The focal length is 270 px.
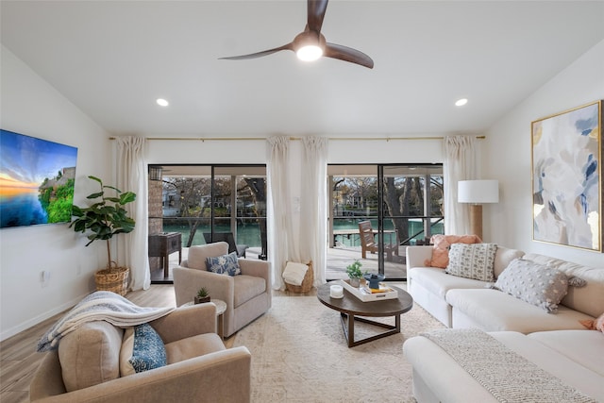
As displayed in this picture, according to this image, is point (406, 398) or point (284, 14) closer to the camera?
point (406, 398)

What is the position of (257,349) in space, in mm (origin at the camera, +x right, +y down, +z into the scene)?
(-429, 1418, 2566)

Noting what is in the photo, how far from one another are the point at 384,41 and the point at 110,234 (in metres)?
4.23

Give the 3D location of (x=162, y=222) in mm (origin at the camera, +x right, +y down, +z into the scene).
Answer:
(-2424, 362, 4668)

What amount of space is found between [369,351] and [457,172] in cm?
328

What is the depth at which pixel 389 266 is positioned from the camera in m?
4.84

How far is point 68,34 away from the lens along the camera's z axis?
259 centimetres

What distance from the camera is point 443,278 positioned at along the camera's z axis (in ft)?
10.2

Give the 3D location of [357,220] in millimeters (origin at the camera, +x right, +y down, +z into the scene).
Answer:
(1021, 349, 4957)

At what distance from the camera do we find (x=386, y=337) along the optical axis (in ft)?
8.97

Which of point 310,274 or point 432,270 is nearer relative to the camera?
point 432,270

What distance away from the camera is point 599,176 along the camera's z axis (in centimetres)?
272

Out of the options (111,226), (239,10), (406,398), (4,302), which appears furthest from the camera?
(111,226)

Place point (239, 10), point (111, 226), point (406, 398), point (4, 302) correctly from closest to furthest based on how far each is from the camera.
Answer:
1. point (406, 398)
2. point (239, 10)
3. point (4, 302)
4. point (111, 226)

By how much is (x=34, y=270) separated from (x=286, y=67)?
3742 millimetres

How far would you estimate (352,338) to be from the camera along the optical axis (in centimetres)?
256

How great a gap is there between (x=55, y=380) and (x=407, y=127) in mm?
4608

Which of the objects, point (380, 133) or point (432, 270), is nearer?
point (432, 270)

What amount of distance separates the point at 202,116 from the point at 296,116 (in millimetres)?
1383

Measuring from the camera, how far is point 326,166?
174 inches

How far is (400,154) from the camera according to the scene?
14.9 feet

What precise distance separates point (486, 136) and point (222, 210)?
15.0 ft

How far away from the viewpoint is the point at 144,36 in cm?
260
